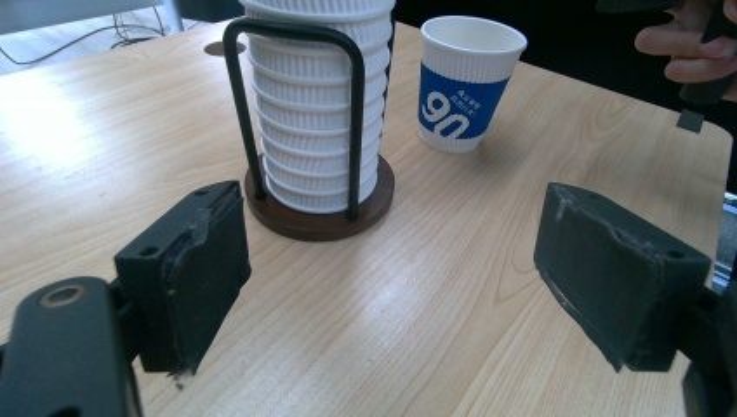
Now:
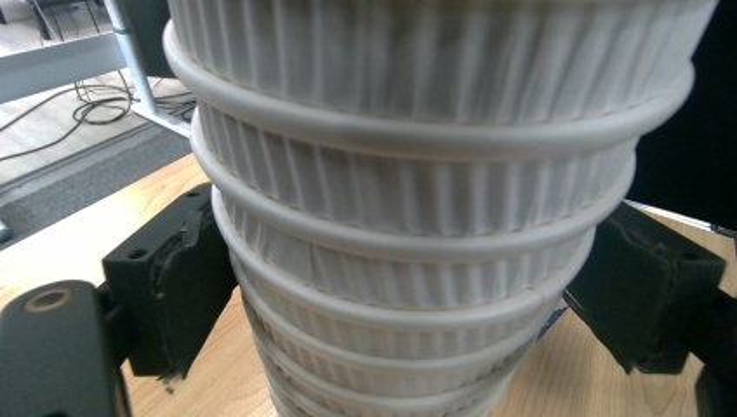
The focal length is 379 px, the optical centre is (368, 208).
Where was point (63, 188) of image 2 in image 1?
hidden
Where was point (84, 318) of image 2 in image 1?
on the gripper
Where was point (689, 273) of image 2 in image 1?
on the gripper
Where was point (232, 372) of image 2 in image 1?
[226, 139]
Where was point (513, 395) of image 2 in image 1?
[450, 172]
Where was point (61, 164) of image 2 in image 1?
hidden
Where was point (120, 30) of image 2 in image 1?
out of view
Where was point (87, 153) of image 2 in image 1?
hidden
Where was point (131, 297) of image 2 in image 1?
on the gripper
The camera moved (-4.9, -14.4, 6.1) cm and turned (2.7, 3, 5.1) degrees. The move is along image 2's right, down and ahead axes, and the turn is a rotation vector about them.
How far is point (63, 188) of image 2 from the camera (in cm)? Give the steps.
Same point in image 1: hidden, so can't triangulate
Depth ≈ 138.7 cm
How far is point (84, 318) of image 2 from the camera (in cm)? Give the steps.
Same point in image 1: it moves with the camera, so can't triangulate
Depth ≈ 5.9 cm
